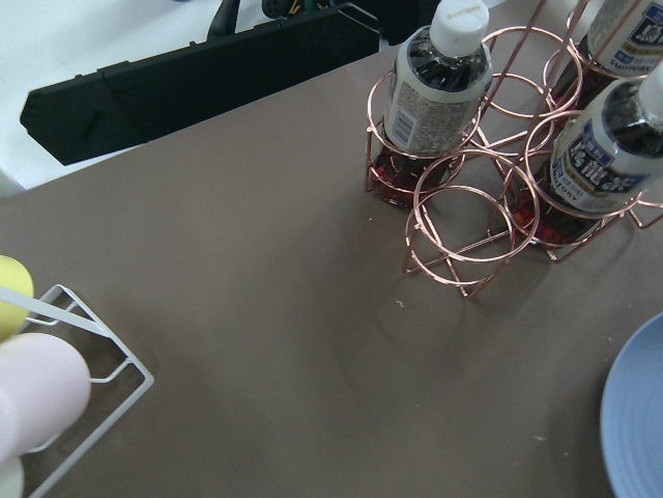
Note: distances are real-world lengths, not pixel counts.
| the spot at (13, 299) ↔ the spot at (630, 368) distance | 46.6 cm. |
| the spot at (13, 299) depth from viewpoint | 31.6 cm. |
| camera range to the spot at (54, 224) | 47.5 cm. |
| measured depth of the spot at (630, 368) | 39.6 cm. |
